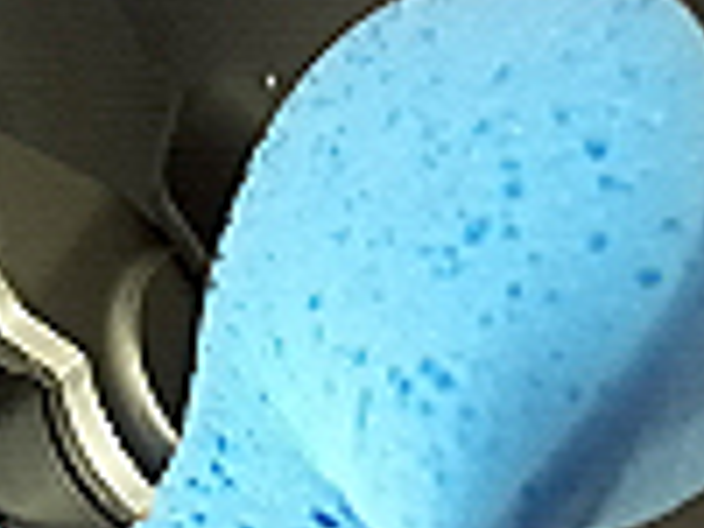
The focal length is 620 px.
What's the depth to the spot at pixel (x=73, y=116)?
33.7 cm.
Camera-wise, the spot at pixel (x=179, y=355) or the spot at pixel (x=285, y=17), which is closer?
The spot at pixel (x=179, y=355).
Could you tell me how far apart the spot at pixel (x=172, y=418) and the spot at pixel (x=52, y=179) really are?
10.1 cm.
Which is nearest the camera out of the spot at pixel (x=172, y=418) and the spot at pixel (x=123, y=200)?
The spot at pixel (x=172, y=418).
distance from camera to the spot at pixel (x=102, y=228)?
22.2 cm.
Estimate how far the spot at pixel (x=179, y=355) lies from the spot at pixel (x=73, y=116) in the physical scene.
19.7 cm.
